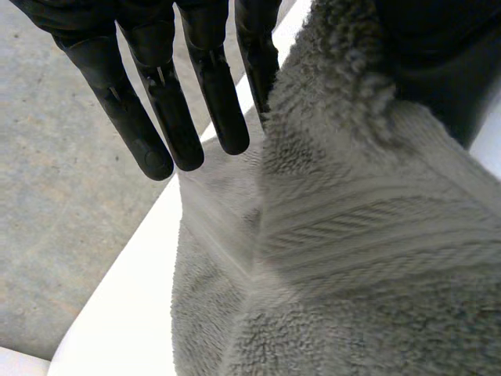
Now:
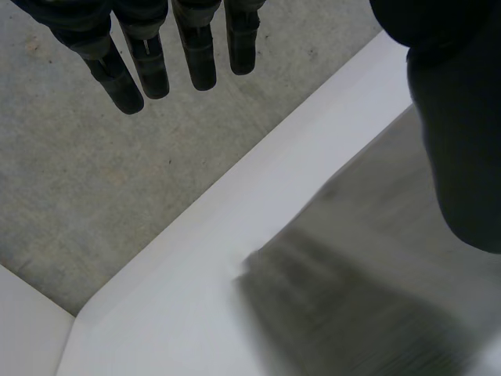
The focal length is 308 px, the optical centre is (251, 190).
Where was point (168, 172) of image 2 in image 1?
[118, 171]
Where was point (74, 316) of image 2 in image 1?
[49, 359]
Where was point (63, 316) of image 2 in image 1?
[33, 365]
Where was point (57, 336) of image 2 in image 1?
out of view
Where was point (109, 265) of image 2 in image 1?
[78, 293]
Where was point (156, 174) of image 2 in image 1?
[104, 176]
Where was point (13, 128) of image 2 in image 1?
out of view
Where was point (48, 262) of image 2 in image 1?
[0, 308]
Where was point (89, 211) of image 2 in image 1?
[34, 238]
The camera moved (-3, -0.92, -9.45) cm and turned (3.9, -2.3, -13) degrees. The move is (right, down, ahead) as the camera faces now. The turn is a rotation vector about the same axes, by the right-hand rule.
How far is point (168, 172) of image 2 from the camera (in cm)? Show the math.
In image 1: (118, 171)
Lens distortion: small
With the camera's turn undone = (118, 171) rotated by (-3.9, 2.3, 13) degrees = (138, 165)
Parallax in x = 138 - 168 = -30 px
Pixels from centre = 138 - 251 = -113 px
Depth = (focal length * move right - pixels from centre * move ahead) / parallax = (308 * (-3) - (-113) * (-9.45)) / (-30) = (-924 - 1067.85) / (-30) = -1991.85 / (-30) = 66.4 cm
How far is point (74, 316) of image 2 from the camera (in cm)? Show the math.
In image 1: (49, 359)
Lens distortion: small
With the camera's turn undone = (49, 359) rotated by (-3.9, 2.3, 13) degrees = (25, 332)
Parallax in x = 25 - 74 = -49 px
Pixels from centre = 25 - 251 = -226 px
Depth = (focal length * move right - pixels from centre * move ahead) / parallax = (308 * (-3) - (-226) * (-9.45)) / (-49) = (-924 - 2135.7) / (-49) = -3059.7 / (-49) = 62.4 cm
